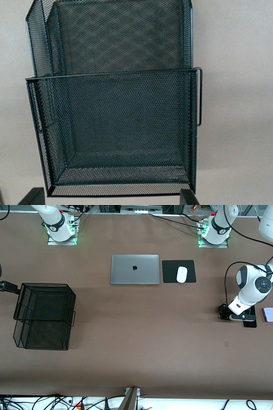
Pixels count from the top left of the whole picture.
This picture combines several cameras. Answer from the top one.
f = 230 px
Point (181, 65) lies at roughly 470 millimeters from the camera.
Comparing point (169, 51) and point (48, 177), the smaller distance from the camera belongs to point (48, 177).
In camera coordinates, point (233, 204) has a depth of 535 millimeters.
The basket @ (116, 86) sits 476 millimeters from the camera.
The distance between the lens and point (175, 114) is 483 millimeters.
